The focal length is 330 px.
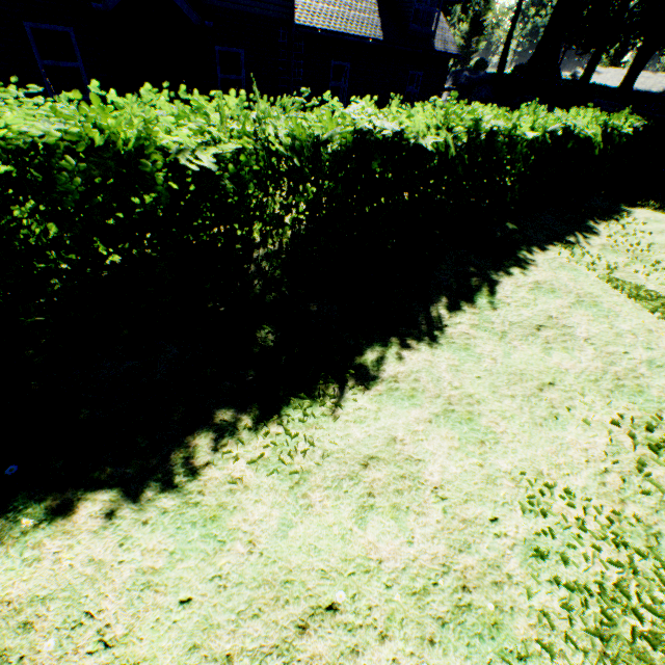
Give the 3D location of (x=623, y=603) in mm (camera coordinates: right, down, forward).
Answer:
(2289, 2126, 2611)

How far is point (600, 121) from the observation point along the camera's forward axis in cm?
1021

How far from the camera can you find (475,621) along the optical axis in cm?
250

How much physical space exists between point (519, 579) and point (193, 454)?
10.1 ft

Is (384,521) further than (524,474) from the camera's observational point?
No

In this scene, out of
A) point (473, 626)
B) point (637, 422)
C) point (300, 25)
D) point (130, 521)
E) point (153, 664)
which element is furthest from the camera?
point (300, 25)

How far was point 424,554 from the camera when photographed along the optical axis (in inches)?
111

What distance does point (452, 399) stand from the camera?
4215 mm

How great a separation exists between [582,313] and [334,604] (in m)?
5.97

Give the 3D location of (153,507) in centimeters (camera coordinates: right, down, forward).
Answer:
(-154, 150, 285)

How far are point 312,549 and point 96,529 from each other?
171 centimetres

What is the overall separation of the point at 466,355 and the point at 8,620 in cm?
514

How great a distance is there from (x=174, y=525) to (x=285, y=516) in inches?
36.4

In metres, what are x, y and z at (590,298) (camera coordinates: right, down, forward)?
(4.77, -0.62, 6.15)

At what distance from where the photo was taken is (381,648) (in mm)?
2352

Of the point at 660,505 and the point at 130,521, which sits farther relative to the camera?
the point at 660,505

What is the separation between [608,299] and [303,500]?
664cm

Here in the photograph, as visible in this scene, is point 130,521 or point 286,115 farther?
point 286,115

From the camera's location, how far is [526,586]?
8.81 feet

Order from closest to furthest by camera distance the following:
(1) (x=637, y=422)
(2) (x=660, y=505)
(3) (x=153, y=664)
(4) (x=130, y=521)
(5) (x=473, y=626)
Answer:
(3) (x=153, y=664), (5) (x=473, y=626), (4) (x=130, y=521), (2) (x=660, y=505), (1) (x=637, y=422)

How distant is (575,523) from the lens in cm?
314

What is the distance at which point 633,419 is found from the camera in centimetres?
420

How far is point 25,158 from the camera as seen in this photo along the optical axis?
2953 millimetres
